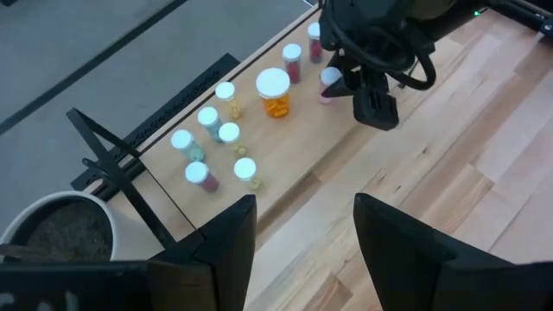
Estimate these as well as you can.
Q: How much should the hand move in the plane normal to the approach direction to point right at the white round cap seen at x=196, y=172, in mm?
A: left: 111 mm; down: 76 mm
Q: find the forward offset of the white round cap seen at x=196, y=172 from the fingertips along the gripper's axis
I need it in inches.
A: about 8.5 in
